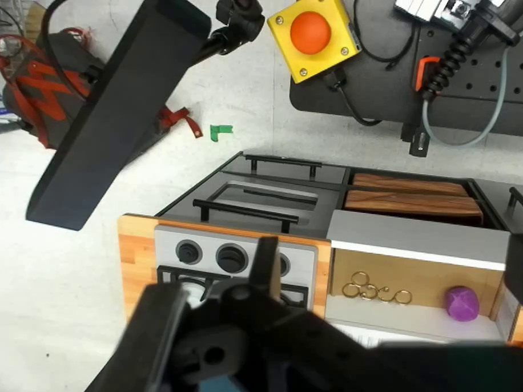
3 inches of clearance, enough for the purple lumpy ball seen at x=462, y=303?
yes

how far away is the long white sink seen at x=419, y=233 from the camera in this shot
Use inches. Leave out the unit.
31.4

